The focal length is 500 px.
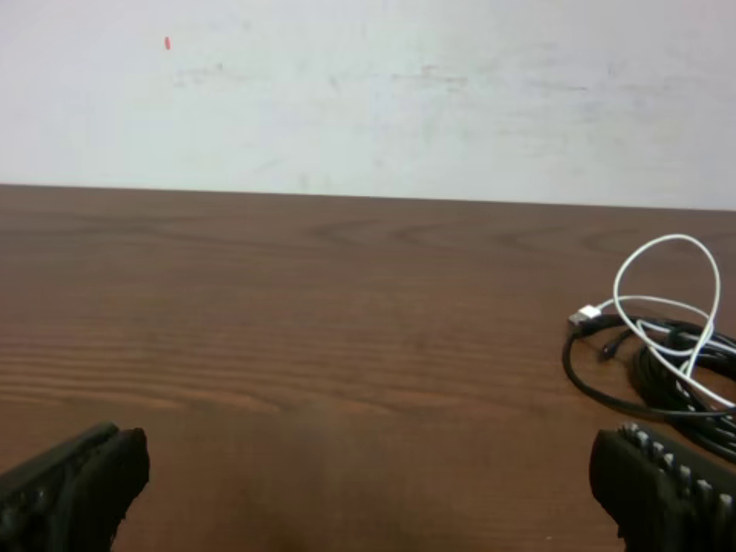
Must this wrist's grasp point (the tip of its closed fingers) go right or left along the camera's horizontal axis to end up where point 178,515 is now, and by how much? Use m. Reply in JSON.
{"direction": "left", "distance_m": 0.097}

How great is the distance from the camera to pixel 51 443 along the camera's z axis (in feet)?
0.95

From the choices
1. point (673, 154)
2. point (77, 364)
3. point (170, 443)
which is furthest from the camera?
point (673, 154)

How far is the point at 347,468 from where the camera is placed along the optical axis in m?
0.28

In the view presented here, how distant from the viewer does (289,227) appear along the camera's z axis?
21.10 inches

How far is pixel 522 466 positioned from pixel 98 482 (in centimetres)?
25.6

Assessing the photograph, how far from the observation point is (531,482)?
27.9cm

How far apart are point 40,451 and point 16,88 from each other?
18.10 inches

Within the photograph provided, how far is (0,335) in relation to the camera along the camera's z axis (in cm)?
36.8

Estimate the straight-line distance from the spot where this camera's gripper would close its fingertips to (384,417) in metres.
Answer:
0.23

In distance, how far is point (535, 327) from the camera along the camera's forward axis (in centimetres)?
40.3

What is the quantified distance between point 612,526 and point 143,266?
416mm

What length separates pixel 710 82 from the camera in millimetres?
553

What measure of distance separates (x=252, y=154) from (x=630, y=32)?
17.31 inches

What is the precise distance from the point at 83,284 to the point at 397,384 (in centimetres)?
28.7

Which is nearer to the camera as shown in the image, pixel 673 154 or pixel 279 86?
pixel 279 86

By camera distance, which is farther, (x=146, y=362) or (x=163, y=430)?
(x=146, y=362)

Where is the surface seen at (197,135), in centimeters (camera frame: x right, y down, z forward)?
(-20.0, -16.4, 58.2)

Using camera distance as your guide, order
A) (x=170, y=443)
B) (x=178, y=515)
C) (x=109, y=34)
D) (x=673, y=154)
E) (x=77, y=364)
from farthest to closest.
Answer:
(x=673, y=154)
(x=109, y=34)
(x=77, y=364)
(x=170, y=443)
(x=178, y=515)

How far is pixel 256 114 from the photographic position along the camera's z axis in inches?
22.43

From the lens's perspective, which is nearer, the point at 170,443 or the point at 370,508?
the point at 370,508

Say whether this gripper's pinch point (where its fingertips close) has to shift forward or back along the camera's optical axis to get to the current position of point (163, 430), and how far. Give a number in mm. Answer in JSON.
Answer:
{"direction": "forward", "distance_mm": 206}

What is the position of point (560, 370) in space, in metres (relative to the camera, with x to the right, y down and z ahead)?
(0.140, 0.069, 0.361)

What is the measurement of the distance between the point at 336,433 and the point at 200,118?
0.42 meters

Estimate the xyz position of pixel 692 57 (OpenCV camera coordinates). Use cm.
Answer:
(35.7, -24.0, 53.9)

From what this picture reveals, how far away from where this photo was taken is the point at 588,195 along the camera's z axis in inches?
24.56

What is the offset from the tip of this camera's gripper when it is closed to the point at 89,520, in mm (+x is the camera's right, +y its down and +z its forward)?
(-47, 7, -12)
